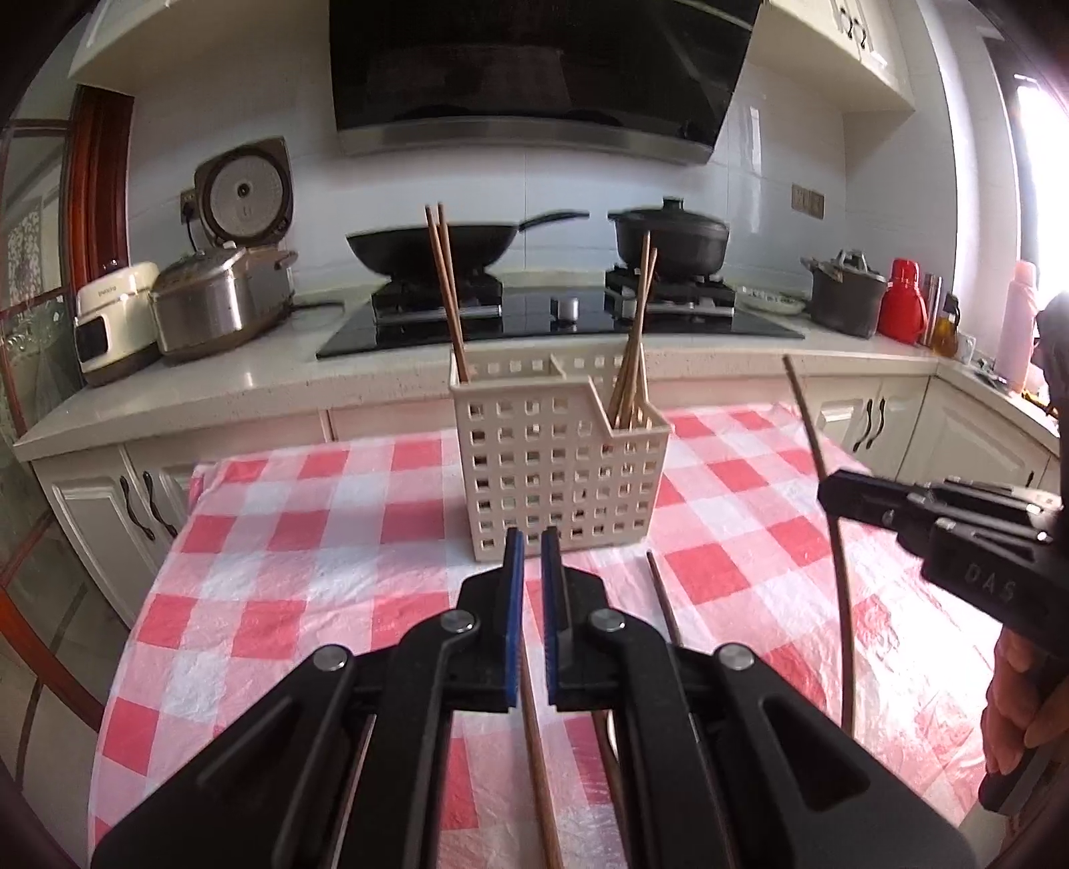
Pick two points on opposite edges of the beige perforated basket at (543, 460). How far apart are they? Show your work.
Real size ≈ 14.2 cm
Edges: (461, 456), (670, 427)
Size in pixels = √((670 - 461)² + (456 - 427)²) = 211 px
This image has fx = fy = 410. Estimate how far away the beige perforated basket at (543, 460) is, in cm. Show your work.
Distance from the camera = focal length × real size / size in pixels = 410 × 14.2 / 211 = 27.6 cm
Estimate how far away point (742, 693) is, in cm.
5.5
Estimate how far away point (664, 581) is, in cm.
29.0
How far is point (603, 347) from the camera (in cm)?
32.2
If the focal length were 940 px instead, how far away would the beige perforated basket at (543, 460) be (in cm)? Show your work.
Distance from the camera = focal length × real size / size in pixels = 940 × 14.2 / 211 = 63.3 cm
